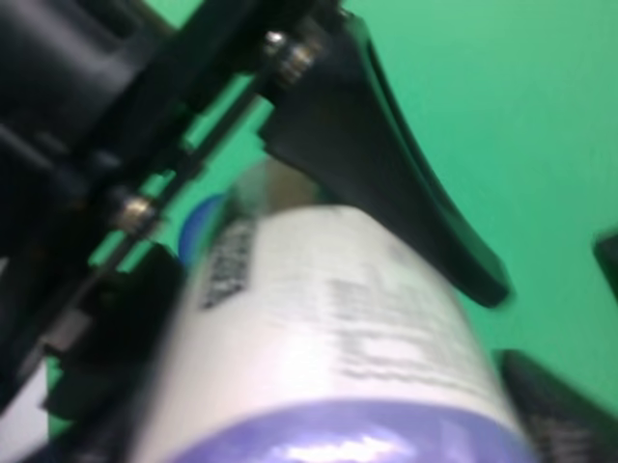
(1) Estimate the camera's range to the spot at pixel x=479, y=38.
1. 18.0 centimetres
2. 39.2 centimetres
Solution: 2.
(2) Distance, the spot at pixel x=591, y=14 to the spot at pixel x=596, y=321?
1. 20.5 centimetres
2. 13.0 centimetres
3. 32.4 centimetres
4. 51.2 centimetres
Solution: 1.
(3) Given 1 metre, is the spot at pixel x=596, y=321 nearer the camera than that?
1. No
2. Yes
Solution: 2.
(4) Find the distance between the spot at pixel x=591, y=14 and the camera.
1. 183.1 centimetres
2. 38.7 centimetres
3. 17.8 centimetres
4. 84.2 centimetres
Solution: 2.
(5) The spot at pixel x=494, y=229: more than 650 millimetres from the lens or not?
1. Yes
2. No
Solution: 2.
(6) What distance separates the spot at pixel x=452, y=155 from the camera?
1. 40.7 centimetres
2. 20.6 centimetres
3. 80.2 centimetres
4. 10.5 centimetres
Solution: 1.
